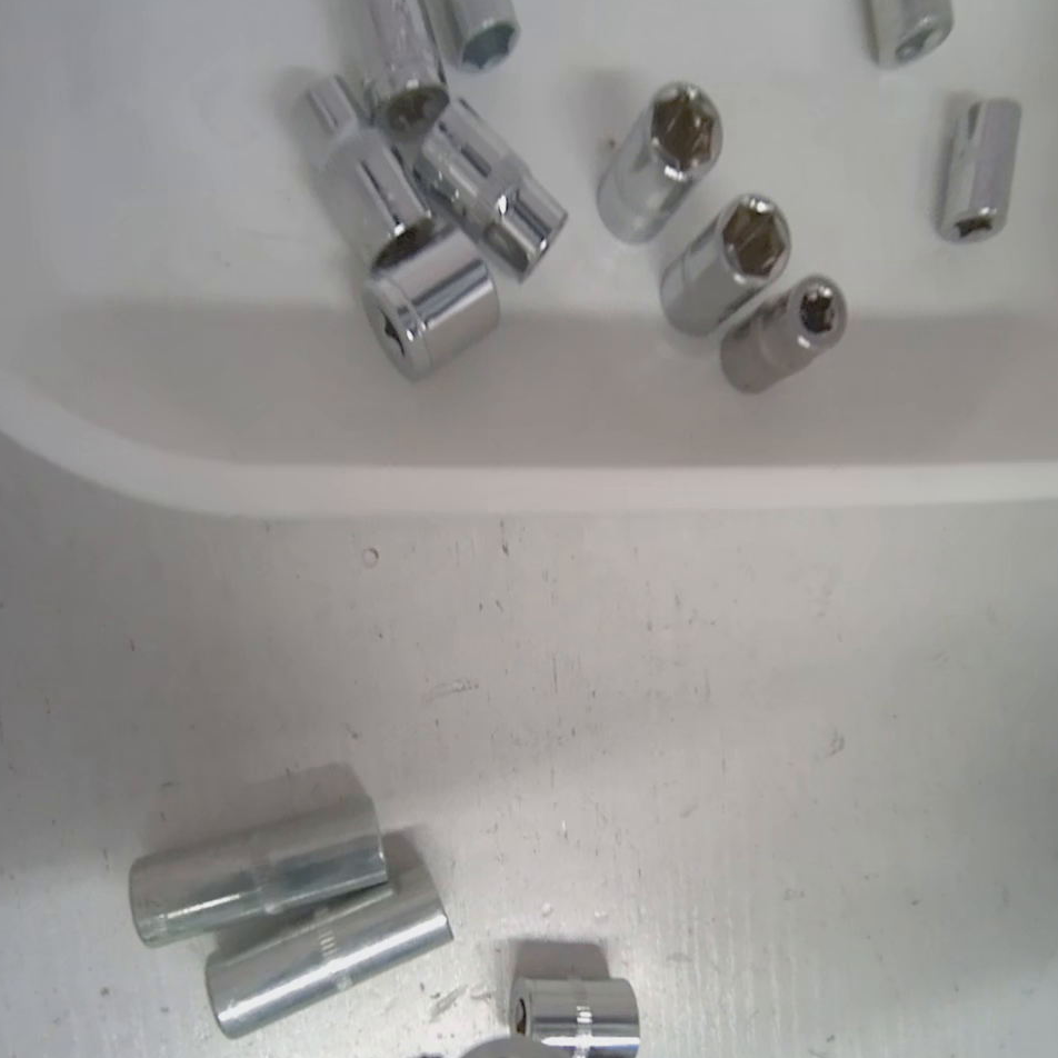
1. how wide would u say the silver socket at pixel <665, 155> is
1.7 centimeters
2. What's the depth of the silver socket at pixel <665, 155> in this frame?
15.2 centimeters
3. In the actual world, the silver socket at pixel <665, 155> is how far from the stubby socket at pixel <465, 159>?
4.1 centimeters
